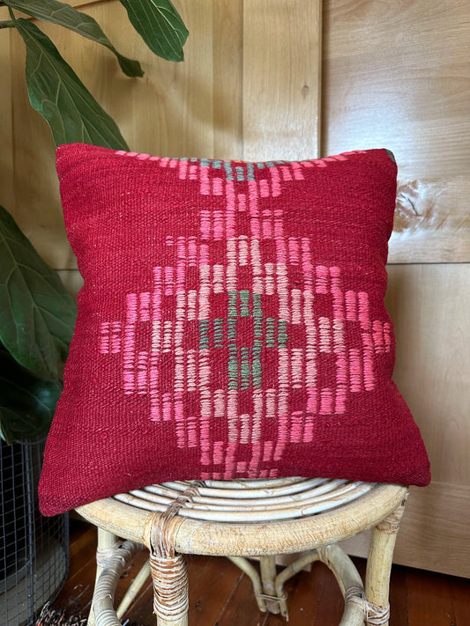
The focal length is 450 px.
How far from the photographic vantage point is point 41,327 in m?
0.68

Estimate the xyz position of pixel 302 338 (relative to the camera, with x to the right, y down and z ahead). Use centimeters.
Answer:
(7, 3, 46)

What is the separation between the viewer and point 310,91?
0.85 meters

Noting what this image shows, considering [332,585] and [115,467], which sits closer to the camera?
[115,467]

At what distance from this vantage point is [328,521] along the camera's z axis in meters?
0.41

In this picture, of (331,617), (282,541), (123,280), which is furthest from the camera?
(331,617)

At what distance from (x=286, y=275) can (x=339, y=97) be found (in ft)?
1.88

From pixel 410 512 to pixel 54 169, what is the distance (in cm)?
108

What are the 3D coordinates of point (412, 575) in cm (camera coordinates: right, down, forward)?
(36, 54, 93)

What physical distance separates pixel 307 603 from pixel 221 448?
1.91 ft

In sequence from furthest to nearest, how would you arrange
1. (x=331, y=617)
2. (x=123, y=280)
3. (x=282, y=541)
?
(x=331, y=617)
(x=123, y=280)
(x=282, y=541)

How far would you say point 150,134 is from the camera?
0.96 m

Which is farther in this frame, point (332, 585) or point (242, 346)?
point (332, 585)

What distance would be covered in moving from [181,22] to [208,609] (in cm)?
102

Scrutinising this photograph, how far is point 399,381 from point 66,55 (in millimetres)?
1015

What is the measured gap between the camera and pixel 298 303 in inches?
18.5

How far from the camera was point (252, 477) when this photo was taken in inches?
19.4

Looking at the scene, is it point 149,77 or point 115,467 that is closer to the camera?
point 115,467

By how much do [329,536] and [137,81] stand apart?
3.08ft

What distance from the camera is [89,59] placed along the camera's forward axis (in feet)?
3.25

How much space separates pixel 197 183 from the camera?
0.49m

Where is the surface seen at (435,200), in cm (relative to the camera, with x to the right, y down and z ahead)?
(37, -21, 83)

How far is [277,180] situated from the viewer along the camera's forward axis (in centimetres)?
50
